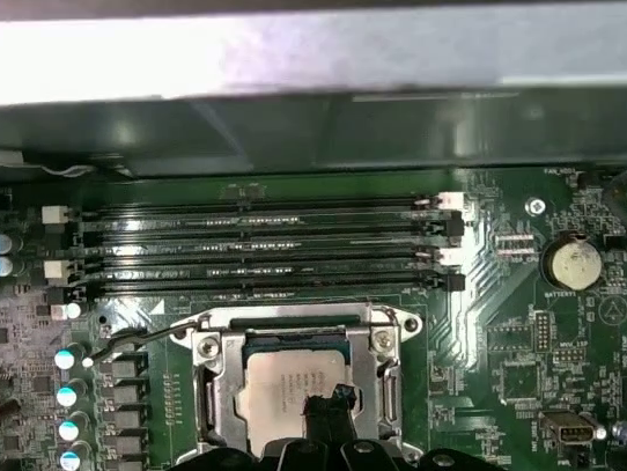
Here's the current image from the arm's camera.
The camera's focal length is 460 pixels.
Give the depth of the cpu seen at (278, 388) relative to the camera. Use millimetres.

181 mm

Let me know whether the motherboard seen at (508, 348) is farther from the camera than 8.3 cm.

Yes

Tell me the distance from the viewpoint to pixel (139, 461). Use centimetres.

18.3 cm

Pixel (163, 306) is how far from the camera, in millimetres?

187 mm

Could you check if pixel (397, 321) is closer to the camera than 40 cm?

Yes

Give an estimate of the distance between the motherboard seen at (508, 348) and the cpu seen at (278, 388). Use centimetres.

9.7 cm

